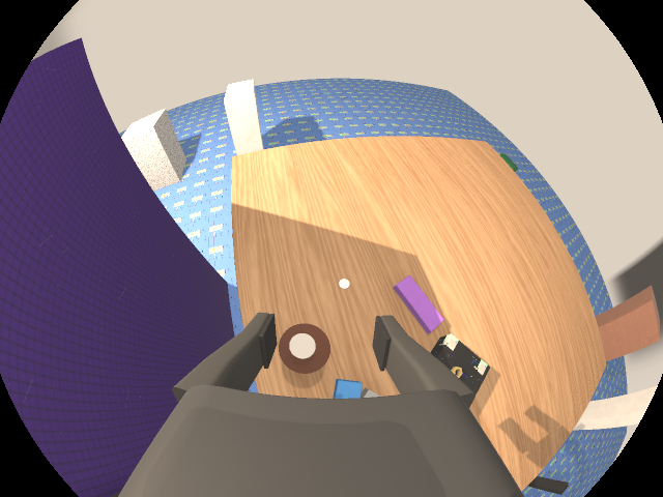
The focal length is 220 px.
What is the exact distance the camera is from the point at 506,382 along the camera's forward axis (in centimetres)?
32.2

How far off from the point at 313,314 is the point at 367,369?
0.142 m

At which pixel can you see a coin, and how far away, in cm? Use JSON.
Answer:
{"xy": [344, 284], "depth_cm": 42.5}

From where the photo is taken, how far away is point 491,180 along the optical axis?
0.661 meters

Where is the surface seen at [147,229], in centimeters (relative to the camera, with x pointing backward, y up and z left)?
(-53.4, 6.2, 59.0)

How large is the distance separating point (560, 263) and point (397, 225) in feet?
2.311

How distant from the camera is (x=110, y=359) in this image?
24.9cm

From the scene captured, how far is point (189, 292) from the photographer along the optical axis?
2.489ft

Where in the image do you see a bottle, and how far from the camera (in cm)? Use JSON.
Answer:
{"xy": [304, 348], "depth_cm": 23.1}

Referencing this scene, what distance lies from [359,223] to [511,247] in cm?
47.6

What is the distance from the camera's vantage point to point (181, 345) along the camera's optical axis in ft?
1.901

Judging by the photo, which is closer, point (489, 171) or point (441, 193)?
point (441, 193)

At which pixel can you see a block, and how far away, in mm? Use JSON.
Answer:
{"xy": [347, 389], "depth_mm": 295}

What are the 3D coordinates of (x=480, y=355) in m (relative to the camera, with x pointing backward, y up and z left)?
(-0.358, -0.230, -0.318)

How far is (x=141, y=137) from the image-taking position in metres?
1.217

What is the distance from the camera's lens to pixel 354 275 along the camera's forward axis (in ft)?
1.436

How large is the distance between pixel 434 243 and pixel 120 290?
783 millimetres

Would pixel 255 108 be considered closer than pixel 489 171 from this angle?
No

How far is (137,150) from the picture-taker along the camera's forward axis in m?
1.291

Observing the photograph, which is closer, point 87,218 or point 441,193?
point 87,218
